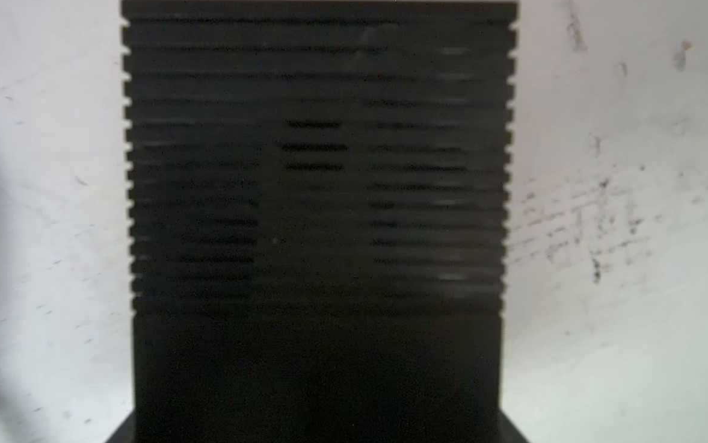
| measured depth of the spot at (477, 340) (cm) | 8 |
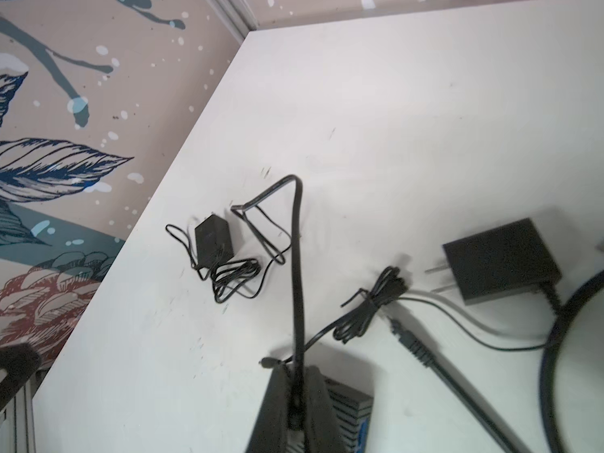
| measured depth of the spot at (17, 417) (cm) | 45 |
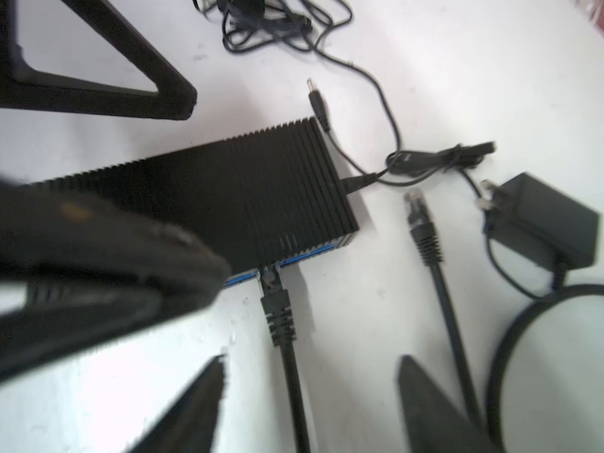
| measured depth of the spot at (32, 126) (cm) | 16 |
